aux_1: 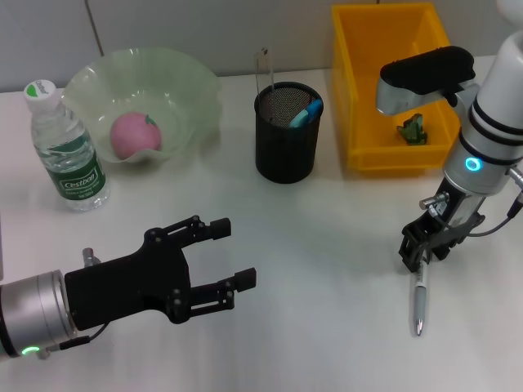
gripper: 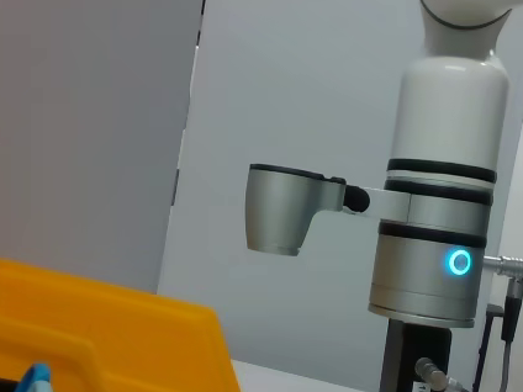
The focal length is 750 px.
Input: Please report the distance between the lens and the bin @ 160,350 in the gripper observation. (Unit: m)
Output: 0.515 m
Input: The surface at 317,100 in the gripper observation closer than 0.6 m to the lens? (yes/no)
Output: no
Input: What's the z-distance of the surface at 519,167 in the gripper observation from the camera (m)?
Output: 2.584 m
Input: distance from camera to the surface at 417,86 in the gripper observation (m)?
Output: 0.434 m
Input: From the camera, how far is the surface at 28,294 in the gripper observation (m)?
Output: 0.555 m
